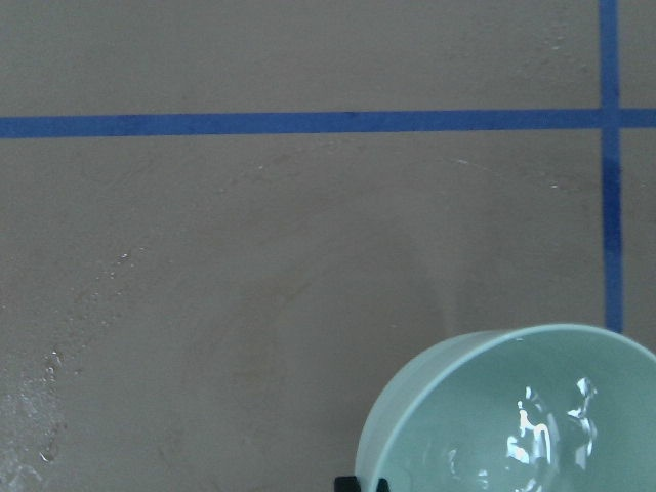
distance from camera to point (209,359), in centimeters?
That's 24.0 centimeters.
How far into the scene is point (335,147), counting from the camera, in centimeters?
About 23.8 centimeters from the camera.
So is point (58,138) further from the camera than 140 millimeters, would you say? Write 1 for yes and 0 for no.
1
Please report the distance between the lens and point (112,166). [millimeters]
Point (112,166) sits about 233 millimeters away.
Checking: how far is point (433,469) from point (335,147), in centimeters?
I get 15.6 centimeters.
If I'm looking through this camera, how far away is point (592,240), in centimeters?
The camera is 24.8 centimeters from point (592,240).
